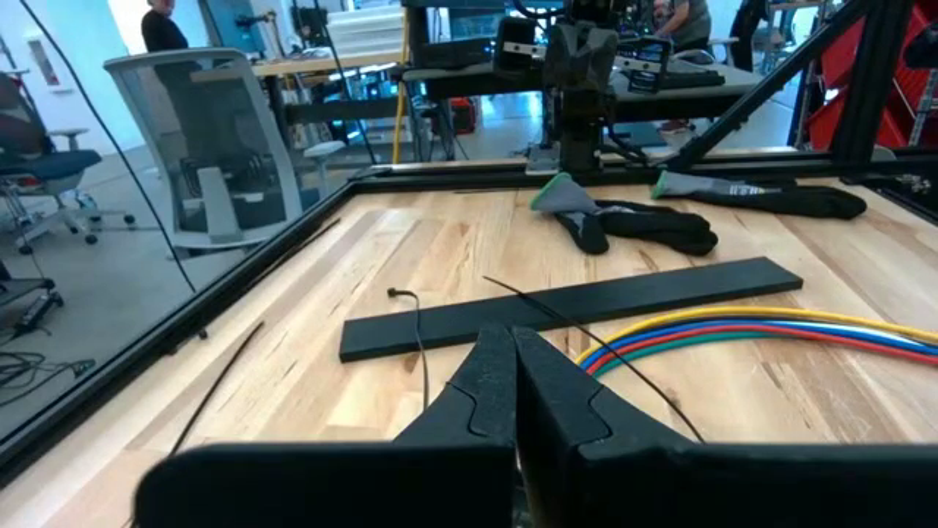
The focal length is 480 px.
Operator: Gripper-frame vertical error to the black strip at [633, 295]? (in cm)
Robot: 11.0 cm down
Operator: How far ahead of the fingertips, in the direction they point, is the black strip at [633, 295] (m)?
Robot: around 0.290 m
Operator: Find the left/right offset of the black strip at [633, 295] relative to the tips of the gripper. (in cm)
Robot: 13.1 cm right
